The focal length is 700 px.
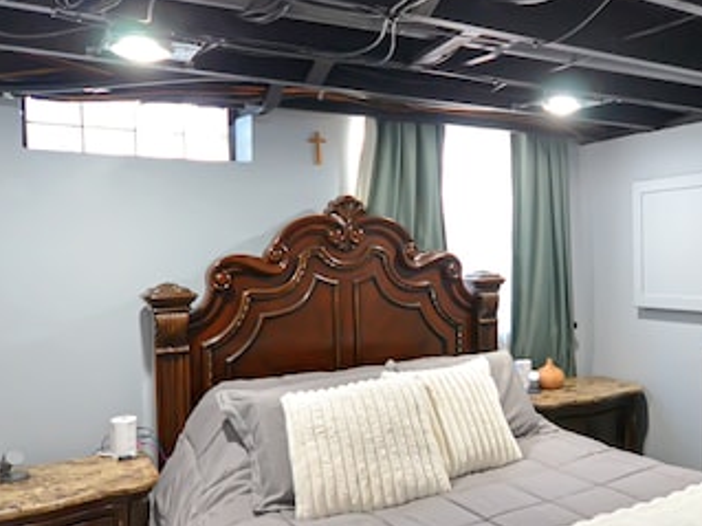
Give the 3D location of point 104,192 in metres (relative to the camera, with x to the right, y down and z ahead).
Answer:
(-0.96, -0.27, 3.06)

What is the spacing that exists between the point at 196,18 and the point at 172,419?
1.51 metres

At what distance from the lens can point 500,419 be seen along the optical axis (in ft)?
8.78

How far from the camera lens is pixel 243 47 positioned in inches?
96.5

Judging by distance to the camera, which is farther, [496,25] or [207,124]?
[207,124]

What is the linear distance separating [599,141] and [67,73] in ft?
9.07

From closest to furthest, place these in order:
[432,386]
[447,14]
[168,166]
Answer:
[447,14], [432,386], [168,166]

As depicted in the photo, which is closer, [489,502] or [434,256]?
[489,502]

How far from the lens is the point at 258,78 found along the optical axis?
9.31 ft

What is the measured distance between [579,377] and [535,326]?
45 centimetres

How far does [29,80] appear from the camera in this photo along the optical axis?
112 inches

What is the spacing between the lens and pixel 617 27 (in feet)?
7.95

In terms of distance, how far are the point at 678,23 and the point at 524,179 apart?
1.54 m

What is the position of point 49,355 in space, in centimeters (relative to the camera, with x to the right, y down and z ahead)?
(-115, 37, 296)

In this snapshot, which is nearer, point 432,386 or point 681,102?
point 432,386

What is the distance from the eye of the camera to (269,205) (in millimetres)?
3319

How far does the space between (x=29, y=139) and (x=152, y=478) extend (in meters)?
1.42

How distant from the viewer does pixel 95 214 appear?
9.98ft

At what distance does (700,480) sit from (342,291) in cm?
173

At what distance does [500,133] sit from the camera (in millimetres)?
3897

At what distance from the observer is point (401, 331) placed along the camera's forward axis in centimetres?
336

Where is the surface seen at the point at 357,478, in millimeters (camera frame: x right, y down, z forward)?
(25, 707, 2269)

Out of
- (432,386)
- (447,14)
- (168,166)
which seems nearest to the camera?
(447,14)
